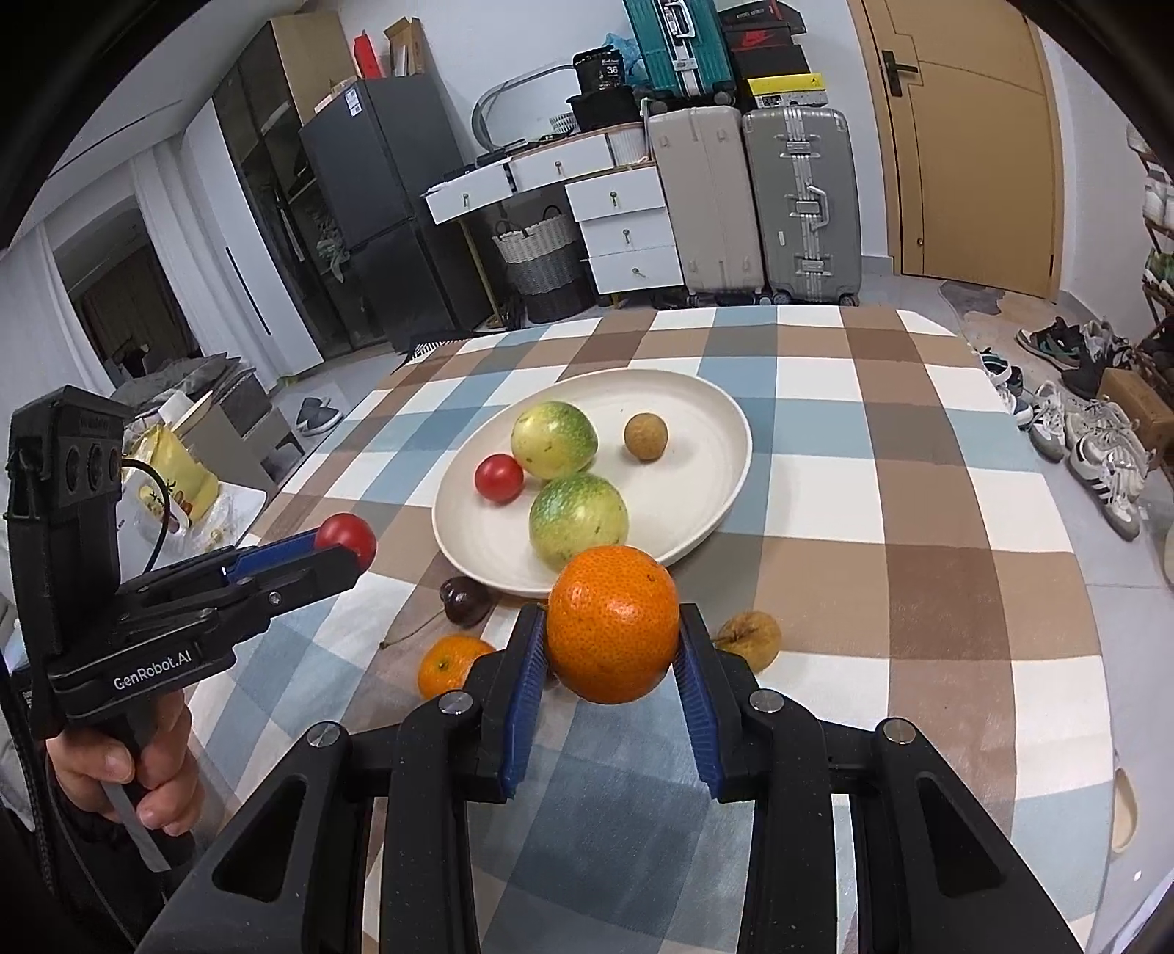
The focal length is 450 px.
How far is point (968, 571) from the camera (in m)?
0.17
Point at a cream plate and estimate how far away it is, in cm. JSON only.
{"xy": [679, 494], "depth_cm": 25.6}
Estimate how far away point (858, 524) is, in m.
0.21
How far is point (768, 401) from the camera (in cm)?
30.3
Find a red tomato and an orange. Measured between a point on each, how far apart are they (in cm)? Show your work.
Red tomato: at (499, 478), depth ~ 27.4 cm
Orange: at (613, 614), depth ~ 10.0 cm
Difference in the image plane ~ 8.1 cm
Depth difference = 27.4 - 10.0 = 17.4 cm
Total distance = sqrt(difference in the image plane**2 + depth difference**2) = sqrt(8.1**2 + 17.4**2) = 19.2 cm
